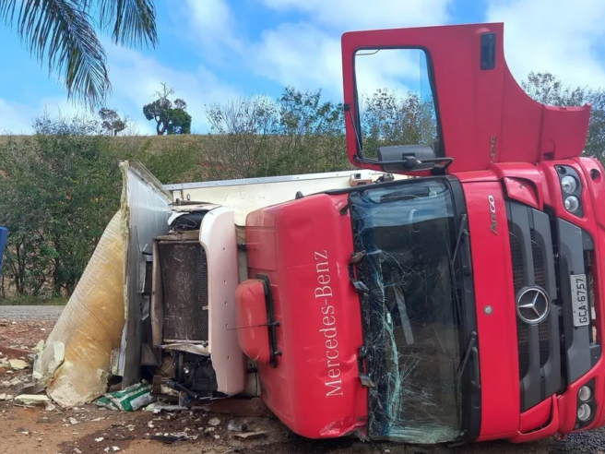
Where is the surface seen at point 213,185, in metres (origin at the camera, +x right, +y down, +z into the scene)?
(-0.89, -0.42, 5.61)

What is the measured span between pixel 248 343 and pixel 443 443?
1258 millimetres

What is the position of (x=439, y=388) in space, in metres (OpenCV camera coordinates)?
(0.72, 0.85, 2.90)

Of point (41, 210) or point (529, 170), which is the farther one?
point (41, 210)

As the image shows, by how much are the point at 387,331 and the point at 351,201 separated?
715mm

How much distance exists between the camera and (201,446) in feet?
11.8

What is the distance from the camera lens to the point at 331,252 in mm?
2877

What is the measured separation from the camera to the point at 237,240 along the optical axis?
13.2 ft

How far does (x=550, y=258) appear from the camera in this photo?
9.53 feet

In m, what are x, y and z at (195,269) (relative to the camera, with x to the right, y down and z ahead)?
(-0.78, 0.31, 4.07)

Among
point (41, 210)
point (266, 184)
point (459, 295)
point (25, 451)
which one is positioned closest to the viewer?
point (459, 295)

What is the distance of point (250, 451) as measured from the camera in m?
3.50

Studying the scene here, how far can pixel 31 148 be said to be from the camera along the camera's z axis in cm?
1398

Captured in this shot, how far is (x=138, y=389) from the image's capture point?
4.46 m

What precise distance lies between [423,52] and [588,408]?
2.34 m

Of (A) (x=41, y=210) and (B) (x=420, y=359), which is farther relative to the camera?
(A) (x=41, y=210)

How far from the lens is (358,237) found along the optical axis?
116 inches

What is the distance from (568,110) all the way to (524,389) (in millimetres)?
1774

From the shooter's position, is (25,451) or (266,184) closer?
(25,451)

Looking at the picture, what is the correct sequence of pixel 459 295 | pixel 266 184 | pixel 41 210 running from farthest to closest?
1. pixel 41 210
2. pixel 266 184
3. pixel 459 295

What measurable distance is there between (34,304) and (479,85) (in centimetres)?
1124

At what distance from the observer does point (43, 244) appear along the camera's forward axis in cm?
1344

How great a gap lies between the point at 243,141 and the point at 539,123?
41.1 ft
